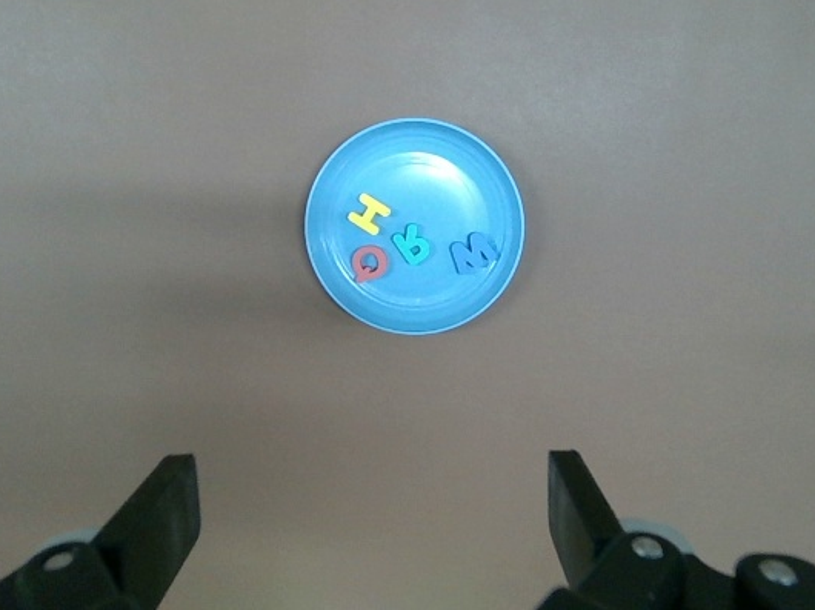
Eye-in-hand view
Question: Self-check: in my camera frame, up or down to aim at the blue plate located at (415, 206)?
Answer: up

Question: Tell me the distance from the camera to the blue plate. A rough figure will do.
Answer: 55 centimeters

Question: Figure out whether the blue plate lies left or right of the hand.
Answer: right

